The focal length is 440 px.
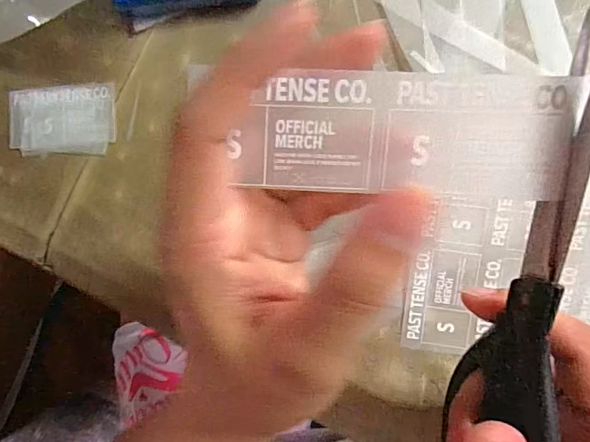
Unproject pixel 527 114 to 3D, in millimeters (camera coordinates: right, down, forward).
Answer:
(71, -33, 143)

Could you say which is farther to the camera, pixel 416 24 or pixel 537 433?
pixel 416 24

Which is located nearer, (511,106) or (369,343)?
(511,106)

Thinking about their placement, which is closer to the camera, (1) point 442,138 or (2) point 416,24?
(1) point 442,138

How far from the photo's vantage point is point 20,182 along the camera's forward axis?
272 mm

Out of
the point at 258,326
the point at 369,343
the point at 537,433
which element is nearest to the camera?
the point at 258,326

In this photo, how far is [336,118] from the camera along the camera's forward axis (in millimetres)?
144

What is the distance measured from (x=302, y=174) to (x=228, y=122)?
35mm

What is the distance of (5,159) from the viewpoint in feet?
0.895

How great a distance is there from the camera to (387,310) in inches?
10.43

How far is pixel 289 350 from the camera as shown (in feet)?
0.408

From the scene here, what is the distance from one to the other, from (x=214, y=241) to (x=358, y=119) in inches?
2.38

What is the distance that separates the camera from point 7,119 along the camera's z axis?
0.895 ft

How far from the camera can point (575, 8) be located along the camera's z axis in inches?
10.74

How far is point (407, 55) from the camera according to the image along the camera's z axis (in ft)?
0.884

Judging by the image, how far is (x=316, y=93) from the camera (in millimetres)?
142

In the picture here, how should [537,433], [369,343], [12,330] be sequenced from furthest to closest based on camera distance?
[12,330], [369,343], [537,433]

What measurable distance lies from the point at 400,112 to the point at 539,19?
0.188 metres

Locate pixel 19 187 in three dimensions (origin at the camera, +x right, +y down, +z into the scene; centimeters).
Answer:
(-17.5, -2.1, 27.2)

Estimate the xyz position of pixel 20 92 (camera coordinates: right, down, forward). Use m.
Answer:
(-0.174, -0.081, 0.271)

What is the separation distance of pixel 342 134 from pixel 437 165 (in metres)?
0.032

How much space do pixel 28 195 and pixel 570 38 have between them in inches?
13.36

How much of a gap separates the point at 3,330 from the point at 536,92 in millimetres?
991
